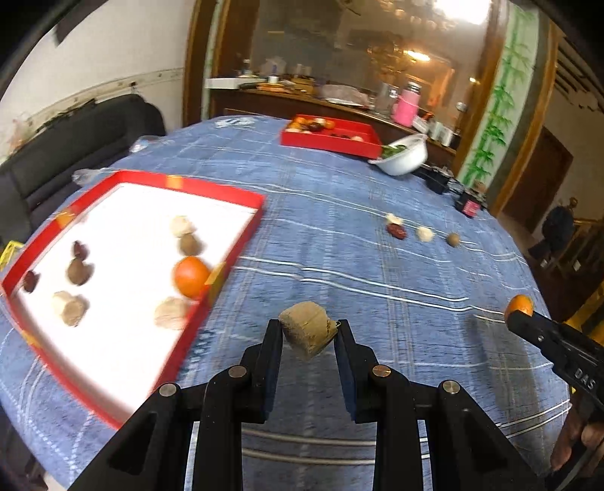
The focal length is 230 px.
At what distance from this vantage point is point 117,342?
13.0cm

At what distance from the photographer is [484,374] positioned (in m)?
0.167

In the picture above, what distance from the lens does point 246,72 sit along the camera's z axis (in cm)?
90.5

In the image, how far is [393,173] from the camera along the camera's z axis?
44.7cm

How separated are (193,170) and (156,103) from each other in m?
1.284

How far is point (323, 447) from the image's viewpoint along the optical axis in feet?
0.386

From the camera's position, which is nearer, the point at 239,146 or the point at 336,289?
the point at 336,289

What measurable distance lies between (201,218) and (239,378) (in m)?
0.219

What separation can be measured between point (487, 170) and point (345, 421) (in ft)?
3.656

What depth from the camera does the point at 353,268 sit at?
0.239 metres

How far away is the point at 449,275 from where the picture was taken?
264 mm

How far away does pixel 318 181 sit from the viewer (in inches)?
14.19

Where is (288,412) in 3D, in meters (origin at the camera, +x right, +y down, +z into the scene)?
(-0.010, 0.095, 0.132)

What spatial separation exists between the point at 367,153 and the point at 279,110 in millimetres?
583

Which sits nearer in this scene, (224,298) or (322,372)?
(322,372)

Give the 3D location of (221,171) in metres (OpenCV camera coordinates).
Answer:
(-0.132, -0.156, 0.338)

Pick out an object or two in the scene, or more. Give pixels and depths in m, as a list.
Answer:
- orange fruit (191, 277): 0.159 m
- tan chunk (308, 332): 0.105 m
